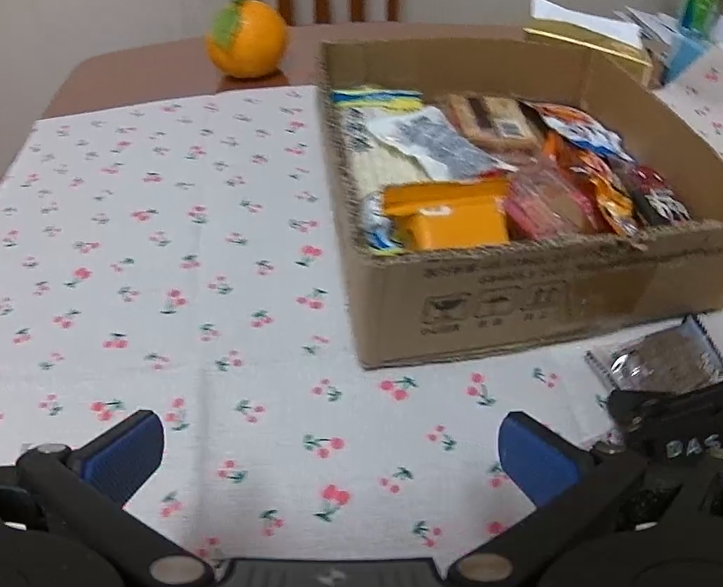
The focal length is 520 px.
Q1. the depth at point 80,75? Report lengths in cm. Digits only.
A1. 50.9

Q2. Find the distance between the cherry-print tablecloth at 141,257 and the camera. Report lengths in cm. Digits only.
A2. 31.0

Q3. Along the viewing direction, how far away is point 236,84? Report lengths in cm. Digits only.
A3. 46.8

Q4. what is distance of point 24,503 to the camera
Report lengths in cm. Digits only.
A4. 7.8

Q5. Find the distance between point 184,261 and the camera. Report lengths in cm. Digits only.
A5. 30.8

Q6. Please determine whether point 671,153 is closer to the camera than point 664,386.
A6. No.

Q7. Estimate the distance between the camera and point 618,356. Report lengths in cm. Digits only.
A7. 26.1

